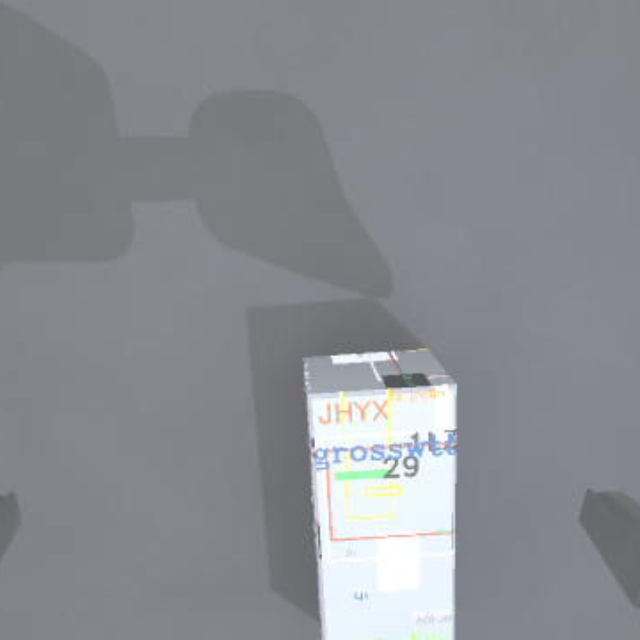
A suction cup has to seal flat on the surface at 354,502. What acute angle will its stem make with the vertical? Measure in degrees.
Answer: 0 degrees.
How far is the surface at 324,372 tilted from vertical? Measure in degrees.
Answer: 0 degrees.
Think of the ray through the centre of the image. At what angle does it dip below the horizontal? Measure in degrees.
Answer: 75 degrees.
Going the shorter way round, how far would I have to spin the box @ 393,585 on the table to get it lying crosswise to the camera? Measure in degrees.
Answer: 87 degrees.
